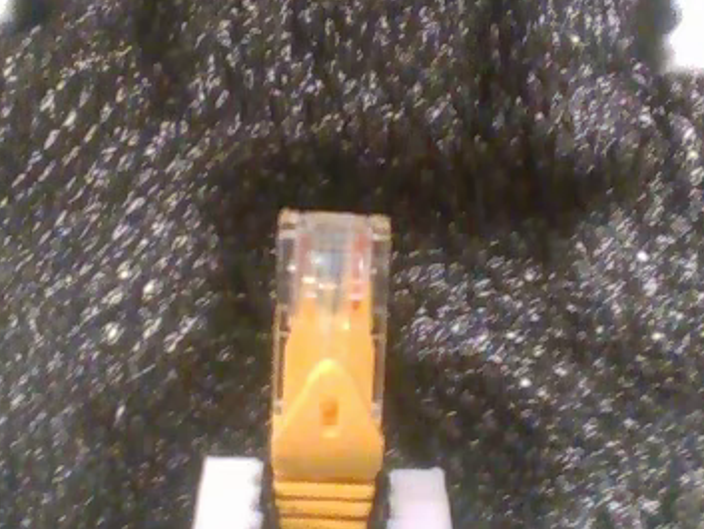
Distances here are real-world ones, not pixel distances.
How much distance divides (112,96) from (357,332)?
286 mm

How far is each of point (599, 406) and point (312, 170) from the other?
0.117 metres

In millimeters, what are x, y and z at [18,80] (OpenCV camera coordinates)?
(-109, -60, 395)

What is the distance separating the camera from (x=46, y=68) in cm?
39.5

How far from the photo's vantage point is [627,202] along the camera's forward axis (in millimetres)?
388

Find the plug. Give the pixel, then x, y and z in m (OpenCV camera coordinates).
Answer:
(334, 270), at (-0.002, 0.001, 0.126)

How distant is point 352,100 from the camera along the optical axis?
1.289ft

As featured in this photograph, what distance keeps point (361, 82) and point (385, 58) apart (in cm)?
1.1

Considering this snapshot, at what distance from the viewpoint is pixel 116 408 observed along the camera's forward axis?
0.384m

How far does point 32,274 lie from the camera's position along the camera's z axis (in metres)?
0.389

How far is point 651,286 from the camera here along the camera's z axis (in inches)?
15.19

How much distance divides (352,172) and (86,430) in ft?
0.384

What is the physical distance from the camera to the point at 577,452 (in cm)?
38.0

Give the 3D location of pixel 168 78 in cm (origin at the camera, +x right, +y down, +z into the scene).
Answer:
(-6.0, -6.1, 39.4)

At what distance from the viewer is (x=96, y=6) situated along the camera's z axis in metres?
0.396
